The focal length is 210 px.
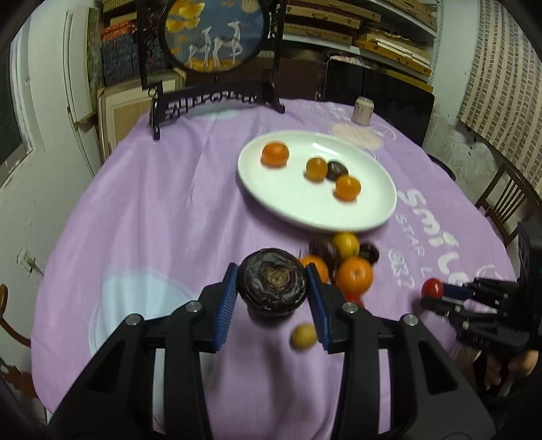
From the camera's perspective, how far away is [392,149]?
1.569 ft

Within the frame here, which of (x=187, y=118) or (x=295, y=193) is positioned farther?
(x=187, y=118)

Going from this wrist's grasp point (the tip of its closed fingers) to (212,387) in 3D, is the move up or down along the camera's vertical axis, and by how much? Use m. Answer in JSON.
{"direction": "down", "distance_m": 0.110}

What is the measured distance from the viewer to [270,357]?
0.498 ft

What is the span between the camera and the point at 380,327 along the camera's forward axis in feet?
0.206

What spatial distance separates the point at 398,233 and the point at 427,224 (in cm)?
8.4

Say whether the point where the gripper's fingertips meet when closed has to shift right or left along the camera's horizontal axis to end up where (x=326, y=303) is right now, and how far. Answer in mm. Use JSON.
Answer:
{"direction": "right", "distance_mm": 23}

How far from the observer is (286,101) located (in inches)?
26.67

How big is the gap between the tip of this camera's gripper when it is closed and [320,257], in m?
0.092

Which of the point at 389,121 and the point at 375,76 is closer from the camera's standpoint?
the point at 375,76

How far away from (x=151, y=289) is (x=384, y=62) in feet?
5.671

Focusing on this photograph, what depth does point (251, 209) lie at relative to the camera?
27.5 centimetres

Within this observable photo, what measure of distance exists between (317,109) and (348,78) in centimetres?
71.7

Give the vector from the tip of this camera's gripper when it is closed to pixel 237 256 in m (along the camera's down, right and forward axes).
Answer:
(0.011, -0.036, 0.090)

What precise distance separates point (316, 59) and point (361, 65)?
325mm

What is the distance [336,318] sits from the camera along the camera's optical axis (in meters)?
0.069

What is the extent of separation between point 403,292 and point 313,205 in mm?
172

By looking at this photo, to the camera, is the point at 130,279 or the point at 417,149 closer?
the point at 130,279

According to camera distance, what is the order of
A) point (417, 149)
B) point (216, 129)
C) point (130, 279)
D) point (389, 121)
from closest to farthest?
point (130, 279), point (216, 129), point (417, 149), point (389, 121)

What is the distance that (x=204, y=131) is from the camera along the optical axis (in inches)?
17.32

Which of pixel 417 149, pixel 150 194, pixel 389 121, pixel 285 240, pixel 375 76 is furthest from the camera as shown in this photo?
pixel 389 121

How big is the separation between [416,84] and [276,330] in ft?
5.901

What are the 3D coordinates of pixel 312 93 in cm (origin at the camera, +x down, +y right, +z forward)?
(-77.8, 26.8, 116.3)

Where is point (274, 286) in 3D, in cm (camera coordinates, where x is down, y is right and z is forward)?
(3.8, 0.2, 10.6)

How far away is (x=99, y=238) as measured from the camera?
213mm

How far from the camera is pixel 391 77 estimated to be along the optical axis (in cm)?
102.9

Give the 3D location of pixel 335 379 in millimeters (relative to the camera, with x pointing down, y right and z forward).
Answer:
(147, 58, 135)
